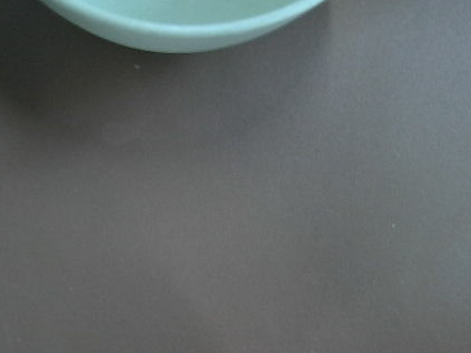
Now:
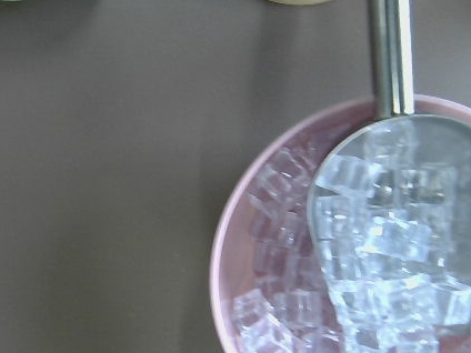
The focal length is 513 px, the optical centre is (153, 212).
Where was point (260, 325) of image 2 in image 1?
out of view
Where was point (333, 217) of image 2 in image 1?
out of view
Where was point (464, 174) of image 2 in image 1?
out of view
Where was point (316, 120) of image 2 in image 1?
out of view
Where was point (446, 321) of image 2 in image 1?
out of view
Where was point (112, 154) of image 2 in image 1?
[394, 333]
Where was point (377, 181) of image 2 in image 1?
out of view
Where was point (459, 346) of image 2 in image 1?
out of view
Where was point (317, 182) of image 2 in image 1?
out of view
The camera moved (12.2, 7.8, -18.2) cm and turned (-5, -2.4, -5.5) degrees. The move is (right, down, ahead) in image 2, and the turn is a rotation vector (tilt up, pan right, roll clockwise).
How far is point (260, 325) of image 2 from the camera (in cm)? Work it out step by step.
Same point in image 1: out of view, so can't triangulate
Estimated depth ~ 30.8 cm
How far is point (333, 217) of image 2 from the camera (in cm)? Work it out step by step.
Same point in image 1: out of view, so can't triangulate
Estimated depth ~ 28.5 cm
